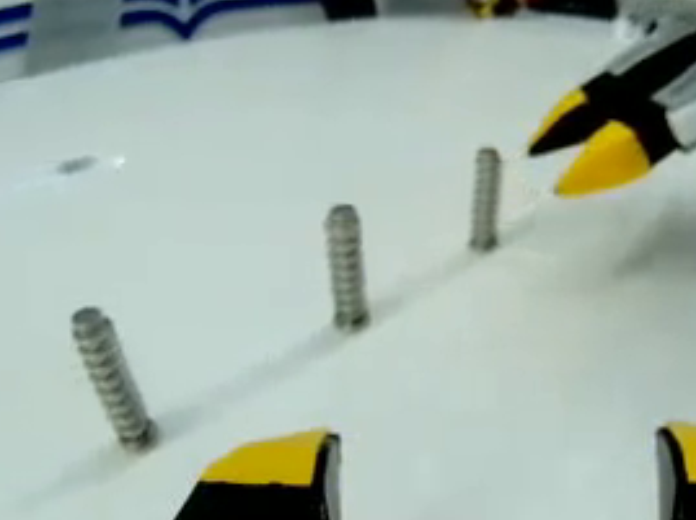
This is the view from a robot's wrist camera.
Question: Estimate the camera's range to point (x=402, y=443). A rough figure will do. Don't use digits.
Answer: Nineteen centimetres

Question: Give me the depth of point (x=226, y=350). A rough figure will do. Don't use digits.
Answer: Twenty-four centimetres

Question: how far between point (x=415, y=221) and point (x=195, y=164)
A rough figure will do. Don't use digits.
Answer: Twenty centimetres

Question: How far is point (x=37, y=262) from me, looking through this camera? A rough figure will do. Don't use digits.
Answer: Thirty-one centimetres

